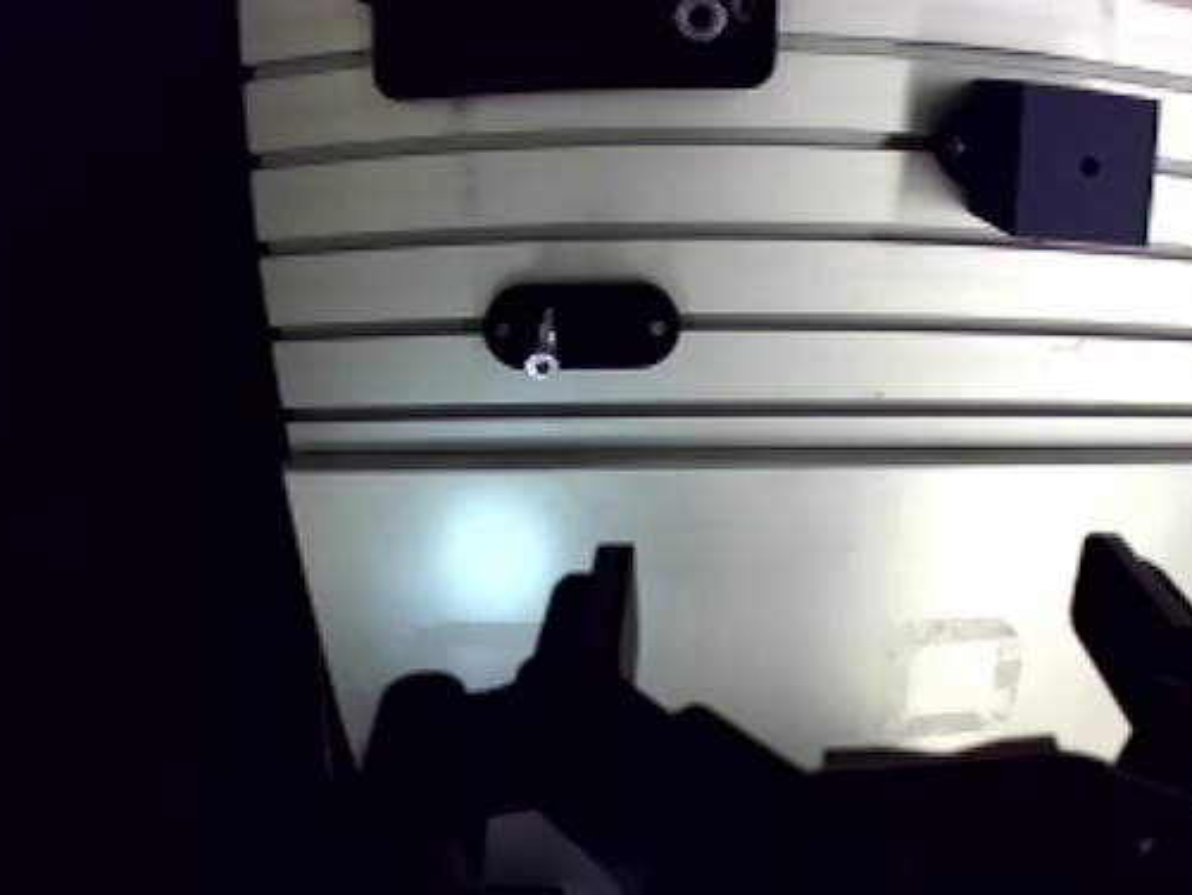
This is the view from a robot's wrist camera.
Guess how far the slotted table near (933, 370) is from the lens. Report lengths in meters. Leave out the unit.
0.502

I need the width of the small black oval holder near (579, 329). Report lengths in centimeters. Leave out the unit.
4.6

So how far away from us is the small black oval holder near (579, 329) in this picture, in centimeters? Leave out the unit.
46.6

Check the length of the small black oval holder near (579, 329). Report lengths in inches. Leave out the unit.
4.2

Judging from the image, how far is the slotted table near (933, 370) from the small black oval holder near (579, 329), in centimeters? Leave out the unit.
19.8

